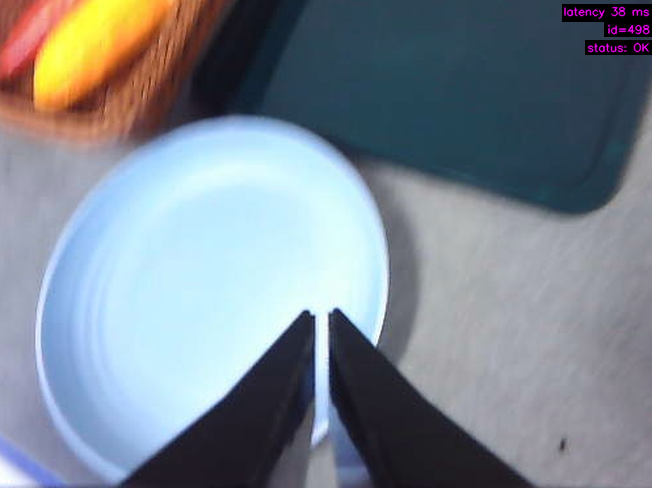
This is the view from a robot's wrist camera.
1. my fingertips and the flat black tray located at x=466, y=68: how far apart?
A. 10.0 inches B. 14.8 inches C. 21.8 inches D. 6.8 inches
A. 10.0 inches
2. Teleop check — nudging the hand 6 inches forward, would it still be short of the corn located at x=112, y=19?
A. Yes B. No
A. Yes
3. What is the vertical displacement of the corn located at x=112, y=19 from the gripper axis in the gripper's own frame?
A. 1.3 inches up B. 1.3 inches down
A. 1.3 inches up
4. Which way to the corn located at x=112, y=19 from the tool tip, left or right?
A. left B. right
A. left
